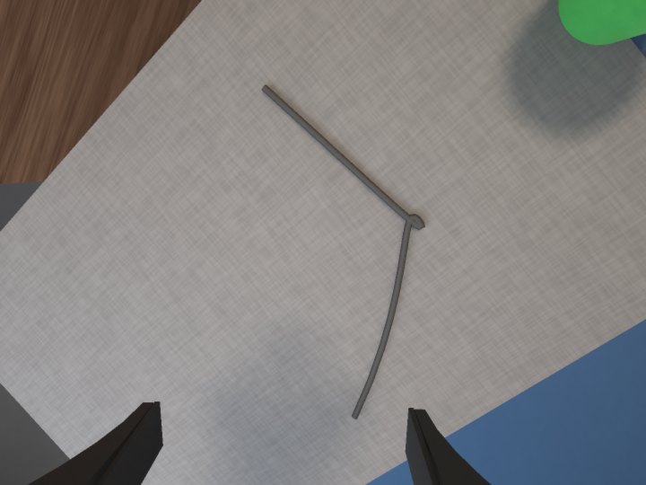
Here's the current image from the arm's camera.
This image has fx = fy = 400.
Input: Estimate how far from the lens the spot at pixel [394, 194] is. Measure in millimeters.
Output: 314 mm
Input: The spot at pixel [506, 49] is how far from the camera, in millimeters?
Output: 281 mm
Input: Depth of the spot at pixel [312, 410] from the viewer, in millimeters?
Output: 366 mm
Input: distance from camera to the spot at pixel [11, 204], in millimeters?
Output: 1427 mm
